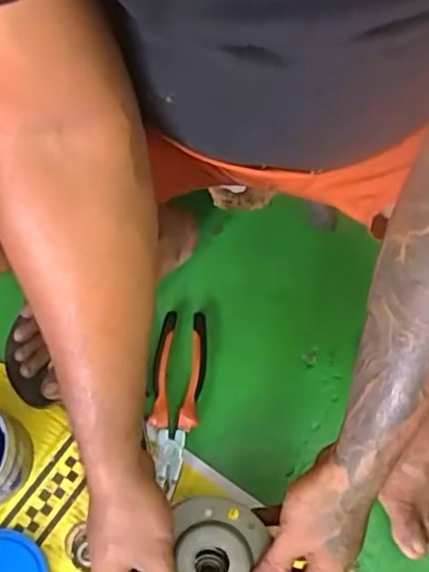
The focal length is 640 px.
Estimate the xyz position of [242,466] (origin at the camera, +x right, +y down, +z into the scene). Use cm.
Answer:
(3.0, 19.0, 65.9)

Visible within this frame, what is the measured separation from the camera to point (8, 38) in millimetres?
294

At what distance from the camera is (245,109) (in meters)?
0.36

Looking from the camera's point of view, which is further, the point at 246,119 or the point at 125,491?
the point at 125,491

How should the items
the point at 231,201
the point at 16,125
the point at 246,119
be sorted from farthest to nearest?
the point at 231,201 > the point at 246,119 > the point at 16,125

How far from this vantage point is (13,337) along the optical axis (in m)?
0.69

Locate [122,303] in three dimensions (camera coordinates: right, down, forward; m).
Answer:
(-0.057, 0.011, 0.397)

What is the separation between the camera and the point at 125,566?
0.46 m

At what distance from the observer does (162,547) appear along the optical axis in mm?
457

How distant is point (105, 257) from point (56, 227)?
0.03m

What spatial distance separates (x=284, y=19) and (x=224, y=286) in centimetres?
44.2

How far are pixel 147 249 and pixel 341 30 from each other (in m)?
0.17

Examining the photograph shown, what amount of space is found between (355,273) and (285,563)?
37.1cm

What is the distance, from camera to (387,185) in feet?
1.52

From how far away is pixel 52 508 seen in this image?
0.64 m

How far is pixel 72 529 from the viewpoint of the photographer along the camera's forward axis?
0.63 meters

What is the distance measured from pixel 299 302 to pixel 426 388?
32.7cm

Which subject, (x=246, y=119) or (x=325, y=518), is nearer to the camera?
(x=246, y=119)

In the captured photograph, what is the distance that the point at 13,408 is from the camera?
0.68 metres

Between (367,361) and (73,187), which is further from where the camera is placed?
(367,361)

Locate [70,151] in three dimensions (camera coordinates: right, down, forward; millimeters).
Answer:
(-77, -71, 350)

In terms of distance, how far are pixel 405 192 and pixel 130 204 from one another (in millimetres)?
170

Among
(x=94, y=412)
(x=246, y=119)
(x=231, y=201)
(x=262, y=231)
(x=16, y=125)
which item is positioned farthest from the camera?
(x=262, y=231)
